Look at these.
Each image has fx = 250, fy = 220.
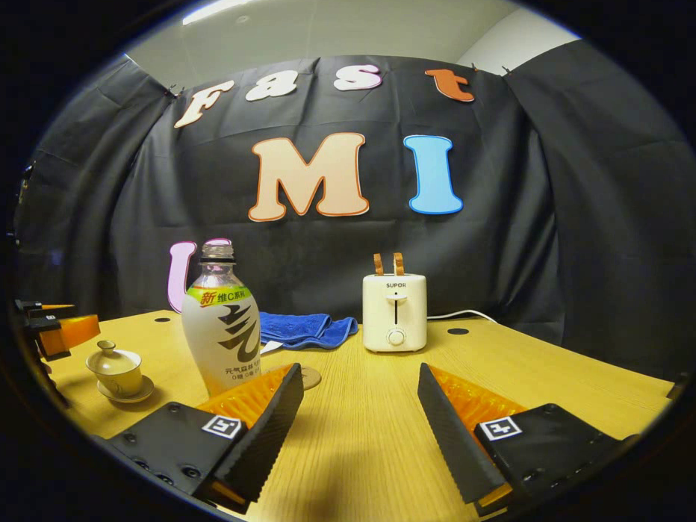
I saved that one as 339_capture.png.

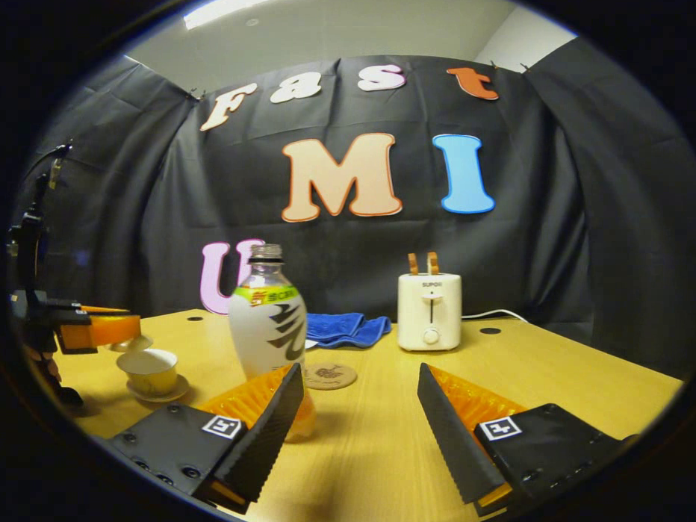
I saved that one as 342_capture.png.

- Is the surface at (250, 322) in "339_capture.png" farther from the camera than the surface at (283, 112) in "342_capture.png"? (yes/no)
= No.
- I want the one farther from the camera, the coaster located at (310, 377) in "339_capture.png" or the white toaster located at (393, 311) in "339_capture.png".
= white toaster
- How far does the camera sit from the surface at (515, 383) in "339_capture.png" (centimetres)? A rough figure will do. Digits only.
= 23
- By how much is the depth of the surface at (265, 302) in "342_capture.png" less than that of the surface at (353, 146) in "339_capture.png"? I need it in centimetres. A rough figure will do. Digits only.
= 49
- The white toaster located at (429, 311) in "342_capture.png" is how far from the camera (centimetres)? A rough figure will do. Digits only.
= 40
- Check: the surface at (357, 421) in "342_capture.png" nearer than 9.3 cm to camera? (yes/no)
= No.
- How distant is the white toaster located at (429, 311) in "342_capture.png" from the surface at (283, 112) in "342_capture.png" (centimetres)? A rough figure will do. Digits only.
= 90
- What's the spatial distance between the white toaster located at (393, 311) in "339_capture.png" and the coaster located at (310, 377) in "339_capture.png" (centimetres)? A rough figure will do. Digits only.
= 19
